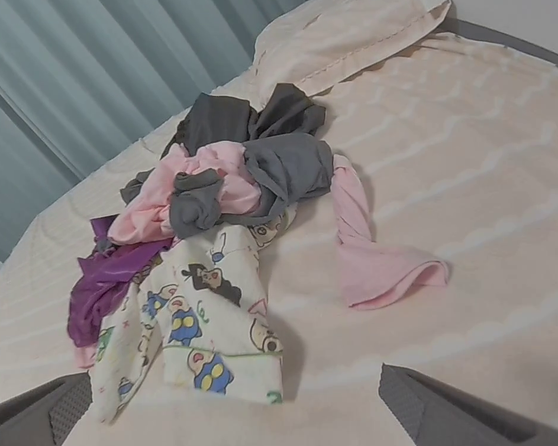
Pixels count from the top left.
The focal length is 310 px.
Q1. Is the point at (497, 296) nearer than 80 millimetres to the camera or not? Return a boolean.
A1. False

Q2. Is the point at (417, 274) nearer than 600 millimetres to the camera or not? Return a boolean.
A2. True

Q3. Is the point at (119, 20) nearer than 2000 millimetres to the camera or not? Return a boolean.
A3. True

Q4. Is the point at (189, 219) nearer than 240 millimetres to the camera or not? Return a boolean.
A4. False

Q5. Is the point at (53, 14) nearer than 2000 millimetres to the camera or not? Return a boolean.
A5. True

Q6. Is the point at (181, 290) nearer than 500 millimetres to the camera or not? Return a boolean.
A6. True

